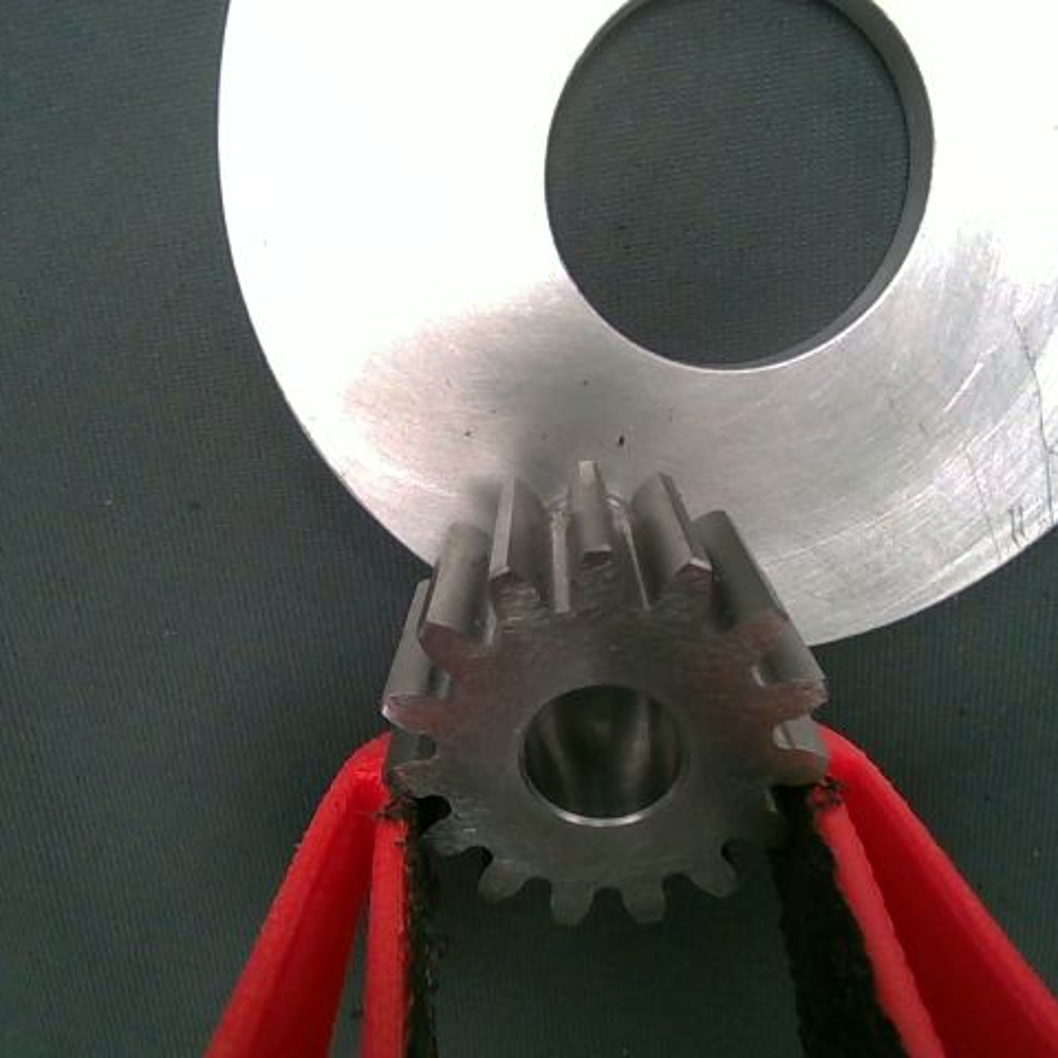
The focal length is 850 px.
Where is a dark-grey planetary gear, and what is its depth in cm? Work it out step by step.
Pixel: (662, 726)
Edges: (439, 797), (772, 594)
Span in the image = √((772 − 439)² + (797 − 594)²) = 390 px
Real span ≈ 3.6 cm
Distance from the camera = focal length × real span ÷ span in the image = 850 × 3.6 ÷ 390 = 7.8 cm
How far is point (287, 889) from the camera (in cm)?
7.2
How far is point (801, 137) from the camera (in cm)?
11.5
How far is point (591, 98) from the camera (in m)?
0.113
